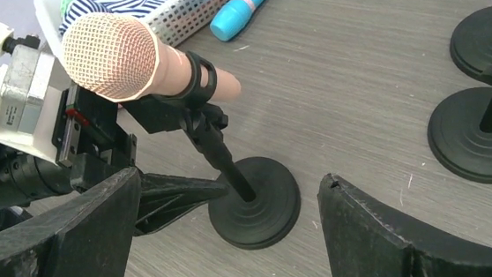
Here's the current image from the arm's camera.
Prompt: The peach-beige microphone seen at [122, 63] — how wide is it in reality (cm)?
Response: 4.4 cm

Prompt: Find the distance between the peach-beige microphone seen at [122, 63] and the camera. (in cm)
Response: 19.1 cm

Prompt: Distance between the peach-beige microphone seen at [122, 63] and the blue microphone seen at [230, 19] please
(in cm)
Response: 40.9 cm

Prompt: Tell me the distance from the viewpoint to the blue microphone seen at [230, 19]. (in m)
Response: 0.573 m

